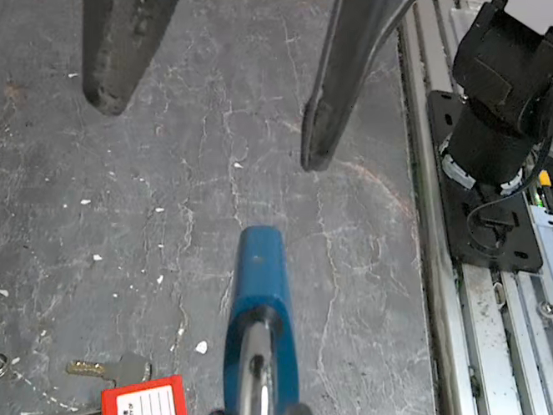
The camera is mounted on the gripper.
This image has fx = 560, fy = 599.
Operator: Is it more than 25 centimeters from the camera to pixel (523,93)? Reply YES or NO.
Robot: YES
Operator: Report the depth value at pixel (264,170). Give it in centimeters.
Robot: approx. 47.8 centimeters
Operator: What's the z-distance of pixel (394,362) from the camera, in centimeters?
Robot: approx. 38.6 centimeters
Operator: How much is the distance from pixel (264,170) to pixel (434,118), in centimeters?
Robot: approx. 18.2 centimeters
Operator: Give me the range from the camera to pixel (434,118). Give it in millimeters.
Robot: approx. 543 millimeters
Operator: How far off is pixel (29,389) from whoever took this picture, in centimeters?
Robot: approx. 33.7 centimeters
